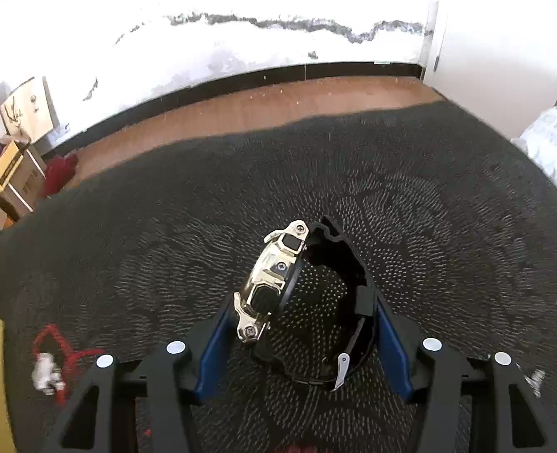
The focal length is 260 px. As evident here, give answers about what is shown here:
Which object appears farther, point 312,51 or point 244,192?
point 312,51

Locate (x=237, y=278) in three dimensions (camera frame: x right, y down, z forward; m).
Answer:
(-0.025, 0.031, 0.154)

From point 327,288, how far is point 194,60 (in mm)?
1333

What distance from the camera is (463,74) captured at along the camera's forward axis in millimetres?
953

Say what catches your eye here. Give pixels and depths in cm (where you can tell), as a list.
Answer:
- dark table cover (425, 210): 17.1 cm
- wristwatch (270, 280): 9.6 cm
- white charm (51, 361)

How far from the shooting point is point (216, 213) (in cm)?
18.5

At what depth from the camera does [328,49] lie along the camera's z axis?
114.1cm

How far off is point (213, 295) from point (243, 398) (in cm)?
6.3

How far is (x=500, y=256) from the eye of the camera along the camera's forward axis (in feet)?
0.460

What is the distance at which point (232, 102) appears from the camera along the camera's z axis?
1.180 meters

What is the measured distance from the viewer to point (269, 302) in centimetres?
9.4

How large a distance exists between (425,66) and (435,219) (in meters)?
1.674

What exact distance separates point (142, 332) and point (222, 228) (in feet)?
0.295

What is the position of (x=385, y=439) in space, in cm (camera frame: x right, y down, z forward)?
(5.3, 11.2, 9.0)

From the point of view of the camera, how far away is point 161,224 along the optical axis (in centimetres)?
18.3

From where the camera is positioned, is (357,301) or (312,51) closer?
(357,301)

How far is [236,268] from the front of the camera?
0.158m

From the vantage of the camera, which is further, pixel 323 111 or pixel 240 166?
pixel 323 111
